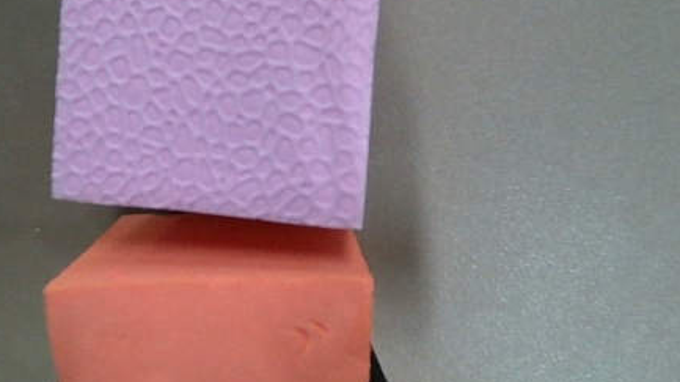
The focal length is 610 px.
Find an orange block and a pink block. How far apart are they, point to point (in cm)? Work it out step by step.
Orange block: pixel (211, 335), depth ≈ 11.2 cm
Pink block: pixel (217, 29), depth ≈ 11.1 cm
Offset across the image ≈ 5.6 cm
Depth offset = 11.2 - 11.1 = 0.1 cm
Distance = √(offset across the image² + depth offset²) = √(5.6² + 0.1²) = 5.6 cm
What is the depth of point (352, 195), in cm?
10.9
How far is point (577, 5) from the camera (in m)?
0.160
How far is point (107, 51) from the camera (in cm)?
11.4
